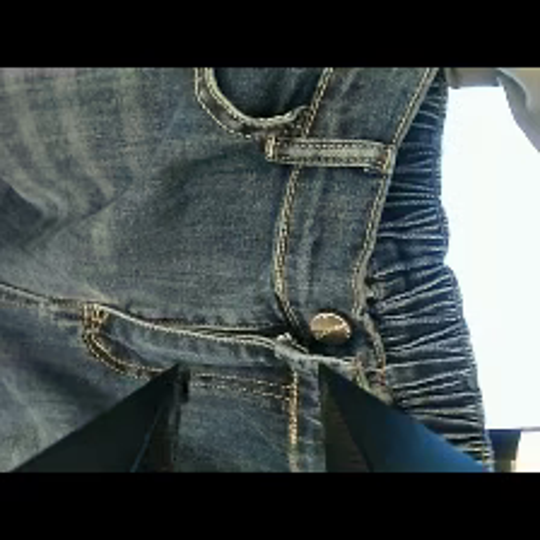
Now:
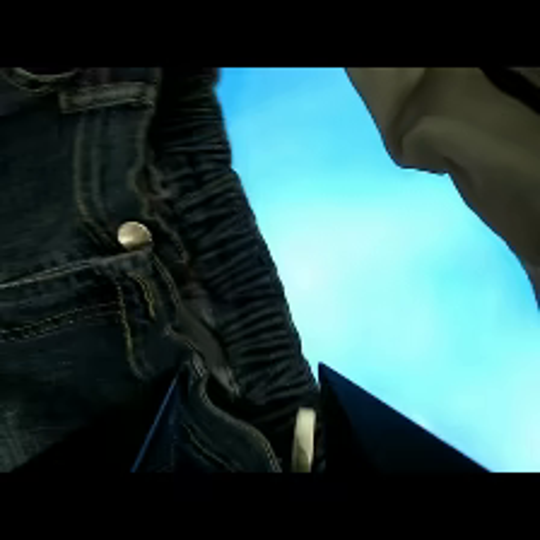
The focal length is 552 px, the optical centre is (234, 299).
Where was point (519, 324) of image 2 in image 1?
out of view
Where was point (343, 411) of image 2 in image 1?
on the gripper
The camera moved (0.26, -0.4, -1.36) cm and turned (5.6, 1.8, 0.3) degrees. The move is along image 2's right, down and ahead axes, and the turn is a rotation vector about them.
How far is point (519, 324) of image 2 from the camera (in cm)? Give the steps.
In image 1: out of view, so can't triangulate
Depth ≈ 28.2 cm
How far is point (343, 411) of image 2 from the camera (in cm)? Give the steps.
In image 1: it moves with the camera, so can't triangulate
Depth ≈ 13.9 cm
